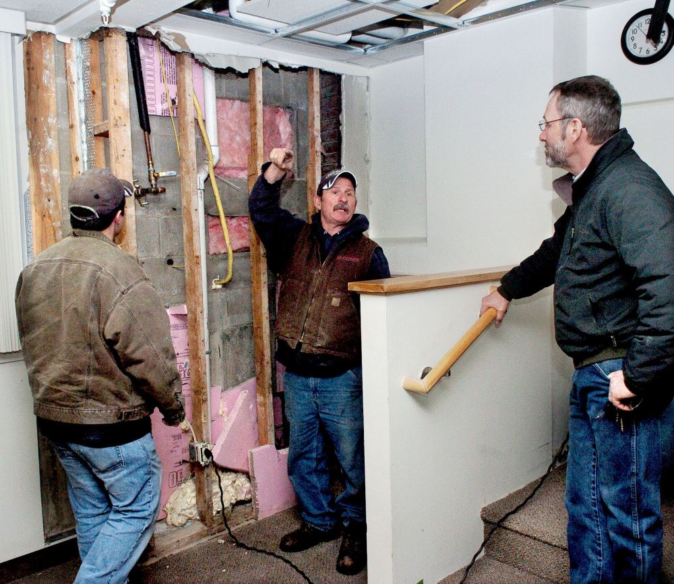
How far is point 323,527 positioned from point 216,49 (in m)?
2.25

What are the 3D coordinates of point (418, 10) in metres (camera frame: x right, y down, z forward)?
(0.35, -1.19, 2.49)

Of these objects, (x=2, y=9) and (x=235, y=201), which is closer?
(x=2, y=9)

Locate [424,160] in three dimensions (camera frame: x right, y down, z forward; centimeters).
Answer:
(48, -72, 324)

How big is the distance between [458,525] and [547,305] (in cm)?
107

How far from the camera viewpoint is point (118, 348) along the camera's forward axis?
182 cm

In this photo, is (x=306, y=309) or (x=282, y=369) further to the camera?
(x=282, y=369)

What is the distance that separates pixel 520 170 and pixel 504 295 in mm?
767

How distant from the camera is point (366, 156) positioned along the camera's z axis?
3.49 metres

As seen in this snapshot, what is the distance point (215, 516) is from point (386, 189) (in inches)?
78.5

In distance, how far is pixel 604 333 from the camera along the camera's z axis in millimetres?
1655

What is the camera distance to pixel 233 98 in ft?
9.45

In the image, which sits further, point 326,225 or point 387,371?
point 326,225

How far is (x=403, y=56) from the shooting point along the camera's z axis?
10.6 ft

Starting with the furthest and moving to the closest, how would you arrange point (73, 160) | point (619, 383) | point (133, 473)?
1. point (73, 160)
2. point (133, 473)
3. point (619, 383)

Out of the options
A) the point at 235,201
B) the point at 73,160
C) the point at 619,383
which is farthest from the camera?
the point at 235,201

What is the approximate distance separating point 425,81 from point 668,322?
200cm

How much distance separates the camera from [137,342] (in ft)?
6.01

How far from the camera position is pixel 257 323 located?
2.93 meters

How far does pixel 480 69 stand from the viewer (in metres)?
2.81

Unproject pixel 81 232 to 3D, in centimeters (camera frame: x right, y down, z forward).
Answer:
(-82, -19, 189)

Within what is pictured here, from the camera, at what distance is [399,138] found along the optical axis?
3.37 m

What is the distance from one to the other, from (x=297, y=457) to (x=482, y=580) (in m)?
0.93
